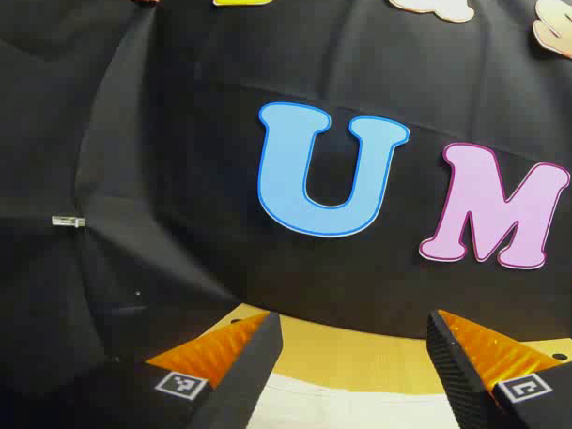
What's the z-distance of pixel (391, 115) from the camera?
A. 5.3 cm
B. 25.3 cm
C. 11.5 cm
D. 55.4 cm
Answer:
D. 55.4 cm
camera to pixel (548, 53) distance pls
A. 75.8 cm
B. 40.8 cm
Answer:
B. 40.8 cm
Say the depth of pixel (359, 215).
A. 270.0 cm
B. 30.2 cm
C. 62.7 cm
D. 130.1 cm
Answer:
C. 62.7 cm
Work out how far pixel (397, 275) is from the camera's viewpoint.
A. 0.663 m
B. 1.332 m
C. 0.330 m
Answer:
A. 0.663 m
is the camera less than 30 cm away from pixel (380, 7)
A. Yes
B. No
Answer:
B. No
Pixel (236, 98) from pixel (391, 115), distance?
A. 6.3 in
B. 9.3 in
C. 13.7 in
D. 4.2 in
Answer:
C. 13.7 in
